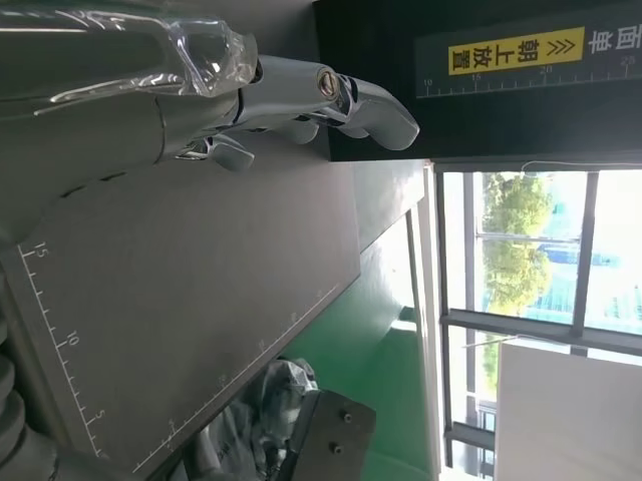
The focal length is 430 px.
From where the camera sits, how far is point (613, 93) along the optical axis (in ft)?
0.86

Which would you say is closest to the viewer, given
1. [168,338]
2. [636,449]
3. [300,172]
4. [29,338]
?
[29,338]

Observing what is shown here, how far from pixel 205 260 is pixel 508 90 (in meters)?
0.22

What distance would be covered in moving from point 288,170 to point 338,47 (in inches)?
4.06

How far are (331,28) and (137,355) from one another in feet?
0.88

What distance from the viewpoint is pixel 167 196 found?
0.765ft

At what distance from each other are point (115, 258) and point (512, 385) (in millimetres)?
1604

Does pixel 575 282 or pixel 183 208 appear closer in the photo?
pixel 183 208

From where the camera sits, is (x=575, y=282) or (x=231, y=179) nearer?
(x=231, y=179)

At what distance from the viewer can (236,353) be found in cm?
28.8

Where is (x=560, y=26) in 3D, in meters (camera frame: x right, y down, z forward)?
(0.143, -0.128, 0.262)

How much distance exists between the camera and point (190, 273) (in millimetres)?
249

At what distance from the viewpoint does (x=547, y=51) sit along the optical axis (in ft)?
0.89

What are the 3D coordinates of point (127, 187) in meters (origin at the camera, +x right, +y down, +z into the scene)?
(-0.096, -0.026, 0.210)

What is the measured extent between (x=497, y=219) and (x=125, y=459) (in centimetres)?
149.8

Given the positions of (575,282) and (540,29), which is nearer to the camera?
(540,29)

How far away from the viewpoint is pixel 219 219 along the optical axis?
0.27 metres

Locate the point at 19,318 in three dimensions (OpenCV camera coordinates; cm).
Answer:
(-12.0, 3.1, 16.6)

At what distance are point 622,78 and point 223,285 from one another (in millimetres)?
268

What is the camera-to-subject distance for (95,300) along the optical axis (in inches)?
7.66

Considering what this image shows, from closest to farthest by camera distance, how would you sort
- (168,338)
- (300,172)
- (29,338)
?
1. (29,338)
2. (168,338)
3. (300,172)

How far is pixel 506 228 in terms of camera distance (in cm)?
151.0

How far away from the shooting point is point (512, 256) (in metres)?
1.52
